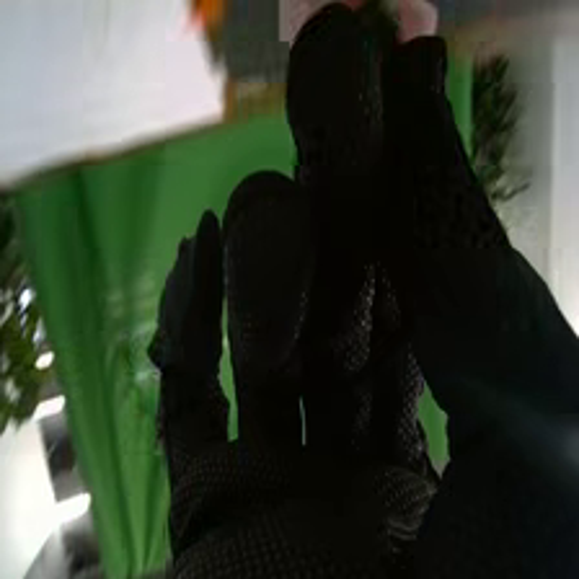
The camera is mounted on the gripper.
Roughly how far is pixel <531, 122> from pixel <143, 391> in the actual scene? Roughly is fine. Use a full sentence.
Pixel <531, 122> and pixel <143, 391> sit about 2.7 meters from each other.
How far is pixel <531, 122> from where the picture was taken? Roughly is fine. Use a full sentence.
From the viewpoint of this photo, pixel <531, 122> is 2.1 meters away.
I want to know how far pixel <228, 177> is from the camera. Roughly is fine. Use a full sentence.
From the lens, pixel <228, 177> is about 1.2 meters away.
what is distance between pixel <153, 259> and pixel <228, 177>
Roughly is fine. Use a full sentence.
Going straight from pixel <153, 259> to pixel <228, 177> covers 0.4 meters.
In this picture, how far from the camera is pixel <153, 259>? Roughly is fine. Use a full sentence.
The range from the camera to pixel <153, 259> is 1.2 meters.
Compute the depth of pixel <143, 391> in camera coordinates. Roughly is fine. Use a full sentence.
From the lens, pixel <143, 391> is about 1.3 meters away.
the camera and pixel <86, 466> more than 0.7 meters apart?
yes
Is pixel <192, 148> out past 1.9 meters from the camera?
no
